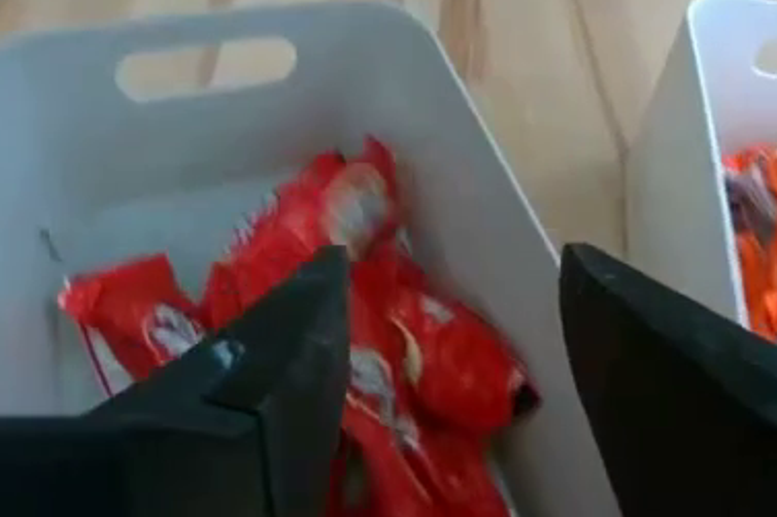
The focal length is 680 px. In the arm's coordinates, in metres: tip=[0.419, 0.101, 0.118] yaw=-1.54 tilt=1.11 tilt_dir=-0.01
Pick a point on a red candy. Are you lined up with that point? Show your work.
Red candy: pixel (277, 244)
Spot straight below the gripper: (419, 465)
Error right in the picture: about -0.042 m
Error up in the picture: about 0.058 m
Picture right, in the arm's axes = (cos(yaw), sin(yaw)) = (cos(-1.54), sin(-1.54)) = (0.031, -1.000)
Picture up, in the arm's axes = (-sin(yaw), cos(yaw)) = (1.000, 0.031)
Move = error right * picture right + error up * picture up = -0.042 * (0.031, -1.000) + 0.058 * (1.000, 0.031) = (0.057, 0.044) m
New position = tip + move = (0.419, 0.101) + (0.057, 0.044) = (0.476, 0.145) m
Length of the move = sqrt(0.057^2 + 0.044^2) = 0.072 m
Lined up (within 0.02 m)? 0.072 >= 0.02, so no
